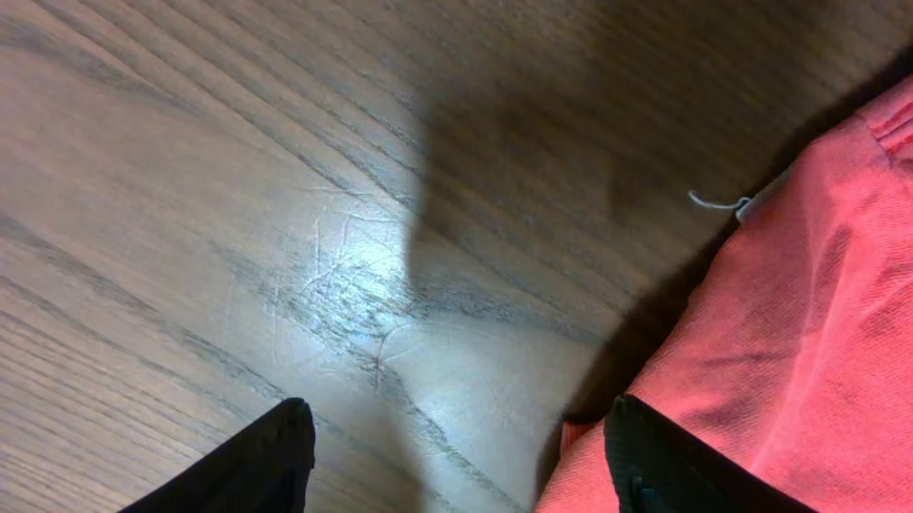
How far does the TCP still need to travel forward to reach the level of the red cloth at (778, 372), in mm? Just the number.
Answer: 36
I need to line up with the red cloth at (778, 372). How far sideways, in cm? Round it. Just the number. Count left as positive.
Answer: -10
